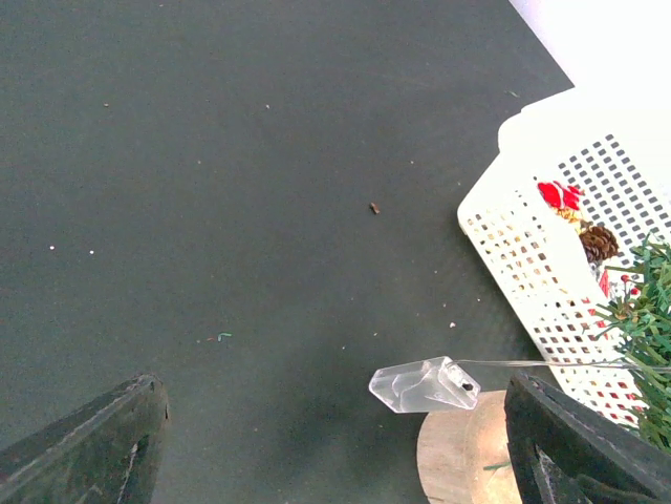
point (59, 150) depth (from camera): 10 inches
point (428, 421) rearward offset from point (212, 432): 2 inches
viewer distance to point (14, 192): 10 inches
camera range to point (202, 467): 9 inches
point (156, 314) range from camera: 10 inches
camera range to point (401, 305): 13 inches
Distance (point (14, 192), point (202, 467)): 8 inches
